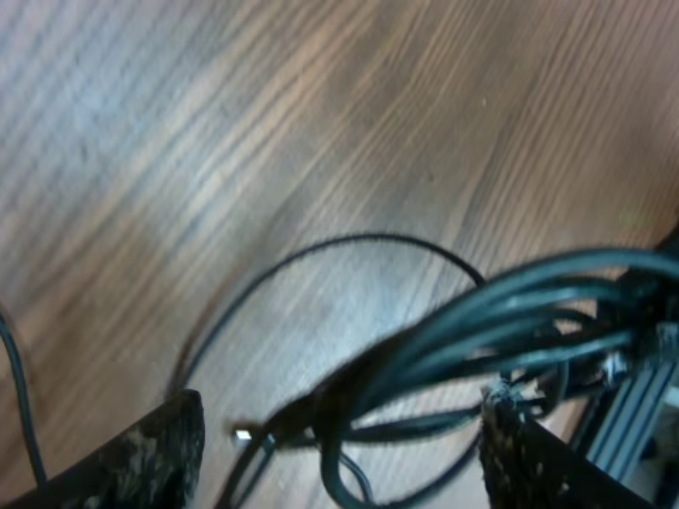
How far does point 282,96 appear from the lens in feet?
0.771

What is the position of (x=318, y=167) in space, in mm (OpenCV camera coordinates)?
(-11, -47, 248)

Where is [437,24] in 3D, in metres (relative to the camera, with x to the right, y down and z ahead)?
(0.058, -0.136, 0.268)

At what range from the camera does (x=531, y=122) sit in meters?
0.307

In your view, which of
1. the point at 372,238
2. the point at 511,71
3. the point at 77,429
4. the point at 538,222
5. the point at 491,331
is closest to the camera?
the point at 491,331

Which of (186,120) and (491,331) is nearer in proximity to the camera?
(491,331)

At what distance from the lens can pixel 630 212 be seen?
360mm

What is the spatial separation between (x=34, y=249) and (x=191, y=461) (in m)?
0.155

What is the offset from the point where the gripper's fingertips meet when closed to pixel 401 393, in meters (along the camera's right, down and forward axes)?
(0.012, -0.005, 0.001)

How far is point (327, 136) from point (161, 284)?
114 millimetres

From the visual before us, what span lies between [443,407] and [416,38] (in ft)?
0.756

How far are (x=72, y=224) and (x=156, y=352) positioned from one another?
7.0 cm

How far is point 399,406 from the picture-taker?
0.286 metres

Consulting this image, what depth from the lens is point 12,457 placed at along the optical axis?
0.203m

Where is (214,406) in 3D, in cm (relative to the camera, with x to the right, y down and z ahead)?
(-6.5, 7.9, 23.8)

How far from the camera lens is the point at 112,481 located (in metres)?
0.061

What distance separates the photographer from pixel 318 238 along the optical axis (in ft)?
0.827

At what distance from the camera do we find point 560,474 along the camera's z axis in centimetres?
6.2

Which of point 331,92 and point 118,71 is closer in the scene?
point 118,71

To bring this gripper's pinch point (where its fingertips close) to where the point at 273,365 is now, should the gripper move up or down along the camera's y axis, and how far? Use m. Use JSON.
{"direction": "down", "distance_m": 0.026}

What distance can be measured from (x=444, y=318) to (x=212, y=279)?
0.167 m

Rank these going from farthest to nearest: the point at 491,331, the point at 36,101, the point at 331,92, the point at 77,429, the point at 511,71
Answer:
the point at 511,71 → the point at 331,92 → the point at 77,429 → the point at 36,101 → the point at 491,331

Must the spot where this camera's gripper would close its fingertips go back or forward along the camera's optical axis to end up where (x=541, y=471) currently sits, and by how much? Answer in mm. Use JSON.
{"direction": "back", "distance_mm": 28}

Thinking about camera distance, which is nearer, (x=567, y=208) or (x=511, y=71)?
(x=511, y=71)

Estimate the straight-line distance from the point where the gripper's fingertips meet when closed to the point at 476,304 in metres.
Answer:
0.036

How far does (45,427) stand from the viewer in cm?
20.7
